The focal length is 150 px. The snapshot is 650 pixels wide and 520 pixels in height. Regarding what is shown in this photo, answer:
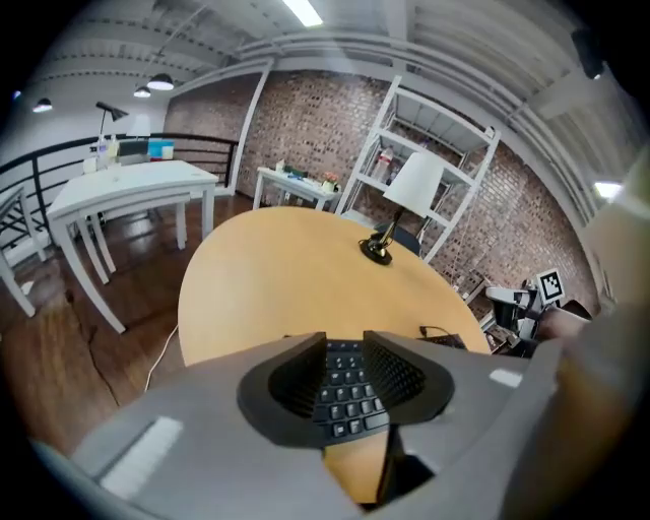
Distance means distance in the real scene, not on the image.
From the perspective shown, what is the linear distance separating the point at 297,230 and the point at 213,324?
395 mm

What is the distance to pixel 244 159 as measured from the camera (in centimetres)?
223.9

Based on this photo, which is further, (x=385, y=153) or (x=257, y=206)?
(x=257, y=206)

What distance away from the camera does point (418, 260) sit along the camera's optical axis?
2.585 ft

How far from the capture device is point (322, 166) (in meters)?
1.896

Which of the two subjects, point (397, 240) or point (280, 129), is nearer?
point (397, 240)

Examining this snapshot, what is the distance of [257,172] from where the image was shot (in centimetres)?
225.4

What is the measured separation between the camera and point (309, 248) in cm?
44.7

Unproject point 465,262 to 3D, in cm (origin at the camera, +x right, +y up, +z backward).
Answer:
(186.3, -4.5, -167.1)

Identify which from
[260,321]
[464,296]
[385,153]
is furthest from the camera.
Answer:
[464,296]

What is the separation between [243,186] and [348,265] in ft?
9.593

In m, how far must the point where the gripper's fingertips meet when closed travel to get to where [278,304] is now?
0.174

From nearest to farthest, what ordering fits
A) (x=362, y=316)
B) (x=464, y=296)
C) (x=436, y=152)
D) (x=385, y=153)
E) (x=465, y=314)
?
1. (x=362, y=316)
2. (x=465, y=314)
3. (x=385, y=153)
4. (x=436, y=152)
5. (x=464, y=296)

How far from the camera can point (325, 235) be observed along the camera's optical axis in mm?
570

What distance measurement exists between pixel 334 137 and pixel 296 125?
640mm

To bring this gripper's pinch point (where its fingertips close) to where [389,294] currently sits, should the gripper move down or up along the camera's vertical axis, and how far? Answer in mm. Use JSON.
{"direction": "down", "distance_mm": 45}

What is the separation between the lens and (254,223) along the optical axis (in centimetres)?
44.5

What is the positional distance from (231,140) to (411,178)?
2.997 meters

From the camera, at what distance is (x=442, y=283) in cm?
65.5

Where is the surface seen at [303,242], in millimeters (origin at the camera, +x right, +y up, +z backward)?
(-77, 52, -464)

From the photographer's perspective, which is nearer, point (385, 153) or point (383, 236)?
point (383, 236)

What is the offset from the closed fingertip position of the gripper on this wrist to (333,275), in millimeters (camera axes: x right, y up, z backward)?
(6, 11, -275)

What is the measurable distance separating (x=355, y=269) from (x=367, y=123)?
6.700 ft

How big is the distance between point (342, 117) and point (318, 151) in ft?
1.845

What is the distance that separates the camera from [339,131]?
1639mm

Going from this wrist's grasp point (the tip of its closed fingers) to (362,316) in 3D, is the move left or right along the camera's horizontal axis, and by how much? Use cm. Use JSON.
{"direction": "right", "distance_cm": 6.3}

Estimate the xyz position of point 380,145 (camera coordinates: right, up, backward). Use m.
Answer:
(0.587, 1.285, -1.451)
